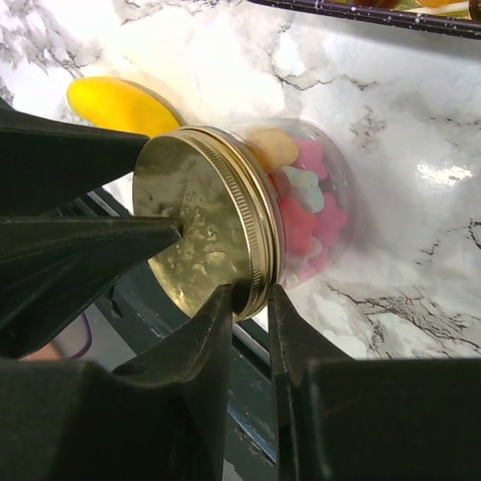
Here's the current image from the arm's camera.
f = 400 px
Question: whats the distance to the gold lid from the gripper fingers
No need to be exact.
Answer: Distance is 5 centimetres.

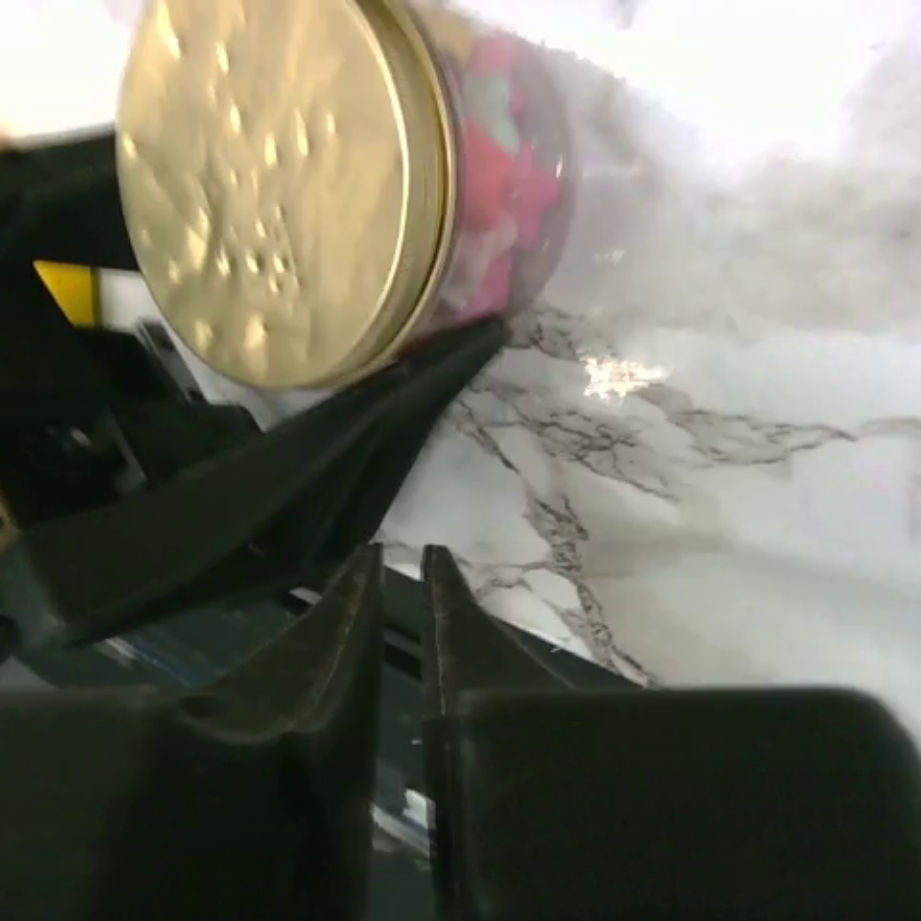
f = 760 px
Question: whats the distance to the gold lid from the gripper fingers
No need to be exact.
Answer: Distance is 8 centimetres.

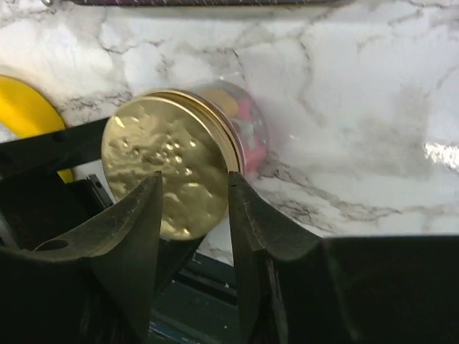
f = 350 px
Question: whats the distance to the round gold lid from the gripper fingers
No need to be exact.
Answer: Distance is 4 centimetres.

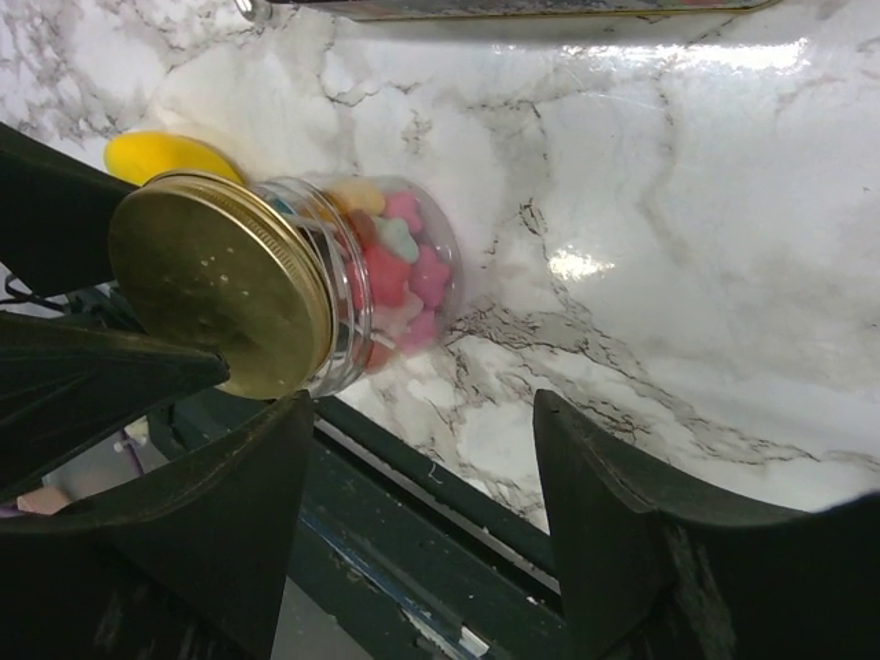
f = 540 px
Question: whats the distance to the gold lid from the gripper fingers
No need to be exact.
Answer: Distance is 8 centimetres.

